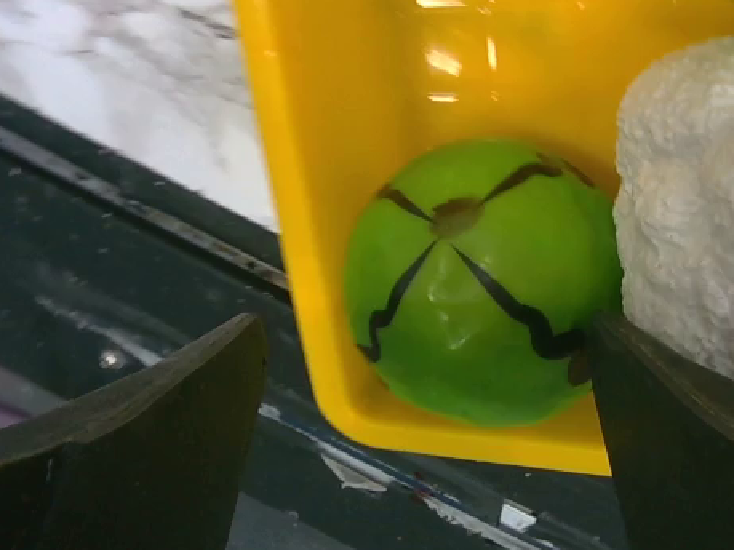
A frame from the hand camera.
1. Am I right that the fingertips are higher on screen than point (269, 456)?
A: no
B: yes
B: yes
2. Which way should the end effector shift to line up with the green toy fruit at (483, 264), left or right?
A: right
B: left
A: right
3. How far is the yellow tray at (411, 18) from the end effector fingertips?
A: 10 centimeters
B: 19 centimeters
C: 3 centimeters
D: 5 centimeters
A: 10 centimeters
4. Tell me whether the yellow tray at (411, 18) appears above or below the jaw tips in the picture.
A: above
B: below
A: above
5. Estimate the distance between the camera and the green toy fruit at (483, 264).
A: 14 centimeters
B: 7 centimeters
A: 14 centimeters
